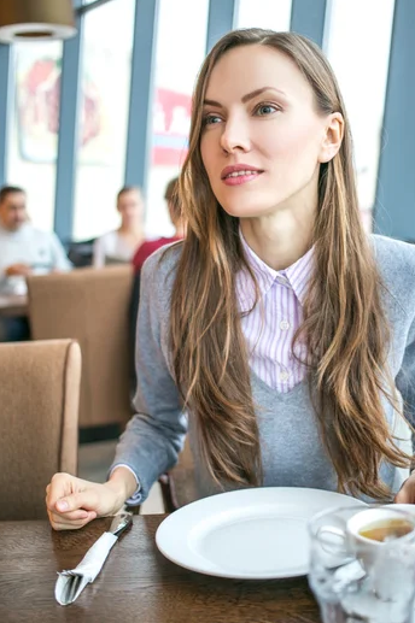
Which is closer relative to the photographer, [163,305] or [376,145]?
[163,305]

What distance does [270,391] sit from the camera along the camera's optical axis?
4.16 ft

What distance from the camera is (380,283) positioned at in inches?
50.5

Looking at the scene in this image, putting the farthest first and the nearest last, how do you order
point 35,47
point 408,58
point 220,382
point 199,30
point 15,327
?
point 35,47, point 199,30, point 15,327, point 408,58, point 220,382

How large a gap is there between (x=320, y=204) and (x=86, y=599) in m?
0.73

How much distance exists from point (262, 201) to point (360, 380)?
0.30 m

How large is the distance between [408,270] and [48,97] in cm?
818

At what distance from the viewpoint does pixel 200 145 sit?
128 centimetres

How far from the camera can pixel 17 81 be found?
9.47 m

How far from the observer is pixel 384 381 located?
4.17ft

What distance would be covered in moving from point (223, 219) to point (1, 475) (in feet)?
2.04

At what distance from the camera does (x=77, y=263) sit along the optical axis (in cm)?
710

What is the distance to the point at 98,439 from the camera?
401 centimetres

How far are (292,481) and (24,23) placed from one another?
3.35m

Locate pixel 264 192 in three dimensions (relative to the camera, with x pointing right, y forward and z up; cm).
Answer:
(8, 118, 17)

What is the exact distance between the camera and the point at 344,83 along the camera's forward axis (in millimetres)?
4366

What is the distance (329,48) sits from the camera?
14.8 ft

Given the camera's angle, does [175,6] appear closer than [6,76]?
Yes

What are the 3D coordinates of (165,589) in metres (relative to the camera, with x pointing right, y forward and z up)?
(-0.04, 0.88, -0.30)

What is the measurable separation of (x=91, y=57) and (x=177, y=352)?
7.47m

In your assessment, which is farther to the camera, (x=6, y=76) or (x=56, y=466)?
(x=6, y=76)

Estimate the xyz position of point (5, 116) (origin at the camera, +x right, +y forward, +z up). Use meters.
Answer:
(-2.33, 9.52, 2.26)

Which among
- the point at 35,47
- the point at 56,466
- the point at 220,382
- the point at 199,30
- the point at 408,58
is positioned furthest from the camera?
the point at 35,47
